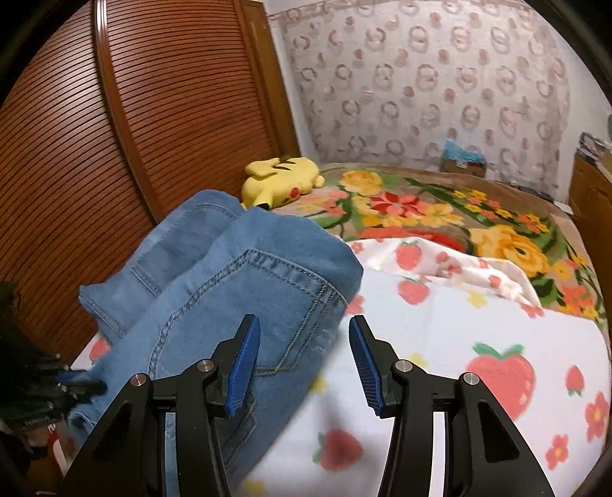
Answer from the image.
Operator: Quick sanity check: the yellow plush toy at (279, 183) more than 50 cm out from the camera?
Robot: yes
Operator: Could you check which is nearer to the camera, the floral blanket at (439, 213) or the point at (406, 262)?
Robot: point at (406, 262)
Operator: Could you tell me how far apart the yellow plush toy at (279, 183) and the point at (299, 351) really are (centimetres)? A rough figure will do. Number only.
Robot: 80
Operator: If you stretched a string from the floral blanket at (439, 213) straight to the point at (345, 116), how long would it be (centimetres)? A rough figure will do. Number only.
Robot: 129
Operator: Give me the direct distance from the point at (357, 187) to the point at (437, 357). (Unit: centimetres) A rough figure will do. Number only.
Robot: 91
Operator: Give the 3D distance separating the point at (405, 174) and the point at (406, 262). (Unit: centimetres) A rough figure will do. Number only.
Robot: 67
Operator: Who is nearer to the camera, the point at (299, 351) or the point at (345, 116)?
Robot: point at (299, 351)
Operator: Of the point at (437, 357) and the point at (405, 174), which is a longer way from the camera?
Robot: point at (405, 174)
